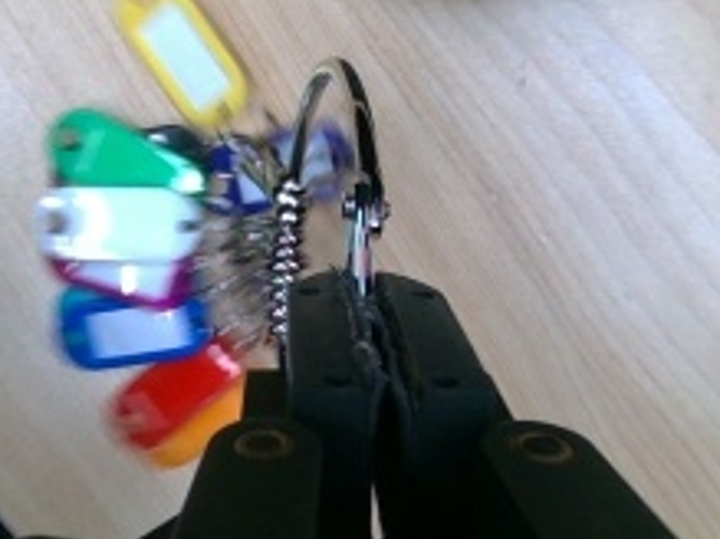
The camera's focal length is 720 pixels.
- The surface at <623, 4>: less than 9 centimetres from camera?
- no
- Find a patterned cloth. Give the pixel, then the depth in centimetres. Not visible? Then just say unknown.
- unknown
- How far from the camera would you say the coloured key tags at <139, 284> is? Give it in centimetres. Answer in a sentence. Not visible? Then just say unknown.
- It's 20.5 centimetres away.
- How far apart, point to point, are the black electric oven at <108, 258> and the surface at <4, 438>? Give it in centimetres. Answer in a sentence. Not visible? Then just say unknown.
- unknown
